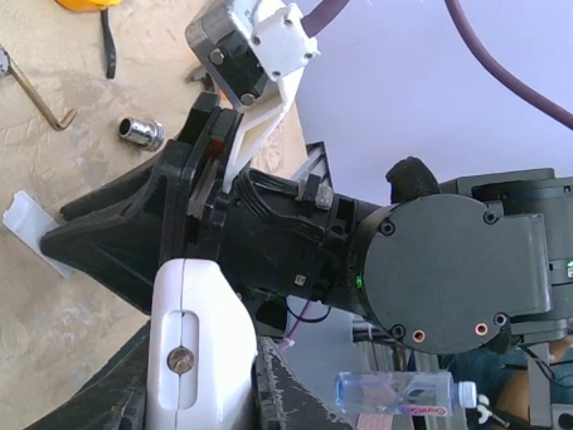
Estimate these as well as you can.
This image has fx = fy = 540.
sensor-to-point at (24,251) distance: 28.8 cm
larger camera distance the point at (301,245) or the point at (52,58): the point at (52,58)
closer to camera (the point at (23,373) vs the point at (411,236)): the point at (411,236)
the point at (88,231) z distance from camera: 27.1 cm
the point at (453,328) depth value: 19.1 cm
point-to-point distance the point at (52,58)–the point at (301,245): 20.1 cm
